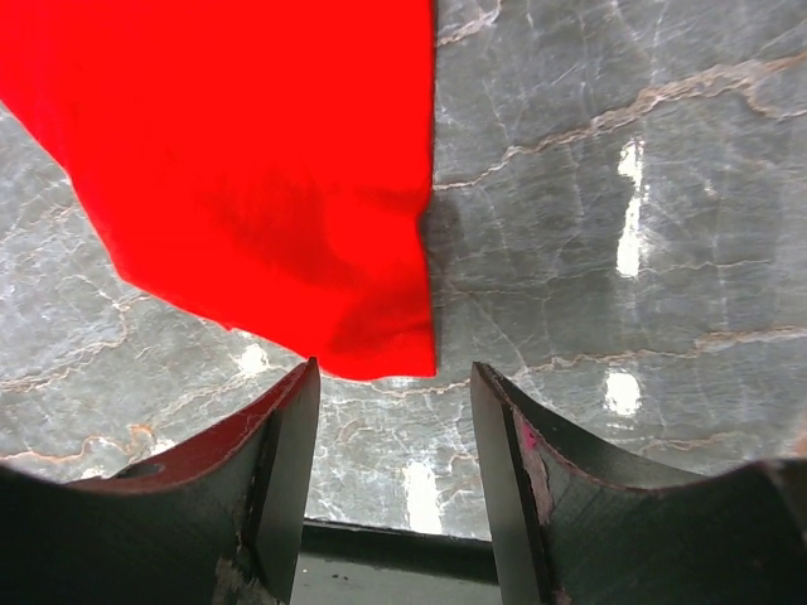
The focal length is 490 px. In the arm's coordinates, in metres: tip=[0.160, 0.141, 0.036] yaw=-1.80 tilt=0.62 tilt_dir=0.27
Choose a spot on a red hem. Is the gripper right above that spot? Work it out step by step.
Red hem: at (366, 340)
Where the gripper would land: (416, 344)
Offset right in the picture ≈ -0.017 m
Offset up in the picture ≈ -0.001 m
Picture right, in the arm's axes = (cos(yaw), sin(yaw)) = (cos(-1.80), sin(-1.80)) = (-0.227, -0.974)
Picture up, in the arm's axes = (-sin(yaw), cos(yaw)) = (0.974, -0.227)
Move = offset right × picture right + offset up × picture up = -0.017 × (-0.227, -0.974) + (-0.001) × (0.974, -0.227) = (0.003, 0.017) m
New position = tip + move = (0.160, 0.141) + (0.003, 0.017) = (0.163, 0.158) m
Distance to move = √(0.003² + 0.017²) = 0.017 m
Lined up (within 0.02 m)? 0.017 < 0.02, so yes
